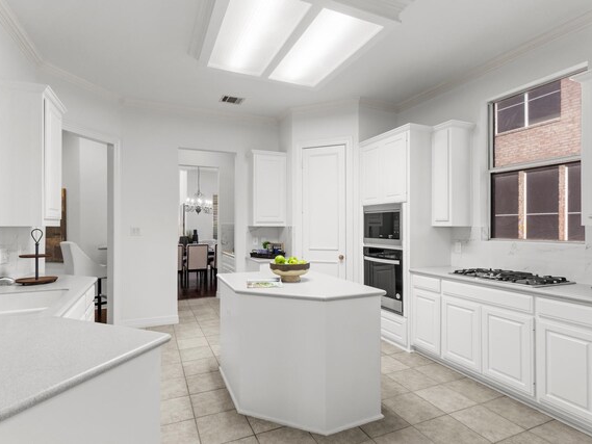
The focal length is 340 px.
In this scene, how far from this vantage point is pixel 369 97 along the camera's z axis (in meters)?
4.25

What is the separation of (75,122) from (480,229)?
428 centimetres

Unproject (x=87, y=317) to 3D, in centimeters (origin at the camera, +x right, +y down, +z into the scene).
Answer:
(-157, 72, 252)

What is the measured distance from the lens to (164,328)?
4.26 m

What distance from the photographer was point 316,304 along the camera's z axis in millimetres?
2099

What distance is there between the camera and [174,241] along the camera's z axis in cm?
445

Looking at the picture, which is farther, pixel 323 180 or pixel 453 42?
pixel 323 180

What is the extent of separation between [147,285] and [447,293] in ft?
11.4

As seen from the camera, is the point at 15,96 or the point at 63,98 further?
the point at 63,98

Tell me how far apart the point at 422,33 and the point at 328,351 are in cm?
263

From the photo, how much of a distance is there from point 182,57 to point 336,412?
127 inches

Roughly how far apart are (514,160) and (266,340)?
2.83 m

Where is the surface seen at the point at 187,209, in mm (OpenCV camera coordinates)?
(-3016, -349, 9383)

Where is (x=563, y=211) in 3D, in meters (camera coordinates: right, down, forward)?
(2.22, -0.09, 2.90)

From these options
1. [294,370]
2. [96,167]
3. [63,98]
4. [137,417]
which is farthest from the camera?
[96,167]

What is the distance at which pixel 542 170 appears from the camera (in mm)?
3075

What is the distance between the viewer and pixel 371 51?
10.3ft

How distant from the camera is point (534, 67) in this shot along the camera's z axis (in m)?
3.05

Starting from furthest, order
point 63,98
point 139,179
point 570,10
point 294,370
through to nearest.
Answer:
point 139,179
point 63,98
point 570,10
point 294,370

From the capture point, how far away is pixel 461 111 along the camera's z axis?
3.70m

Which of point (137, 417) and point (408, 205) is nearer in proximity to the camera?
point (137, 417)

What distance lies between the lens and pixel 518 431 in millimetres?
2214

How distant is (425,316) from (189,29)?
333 centimetres
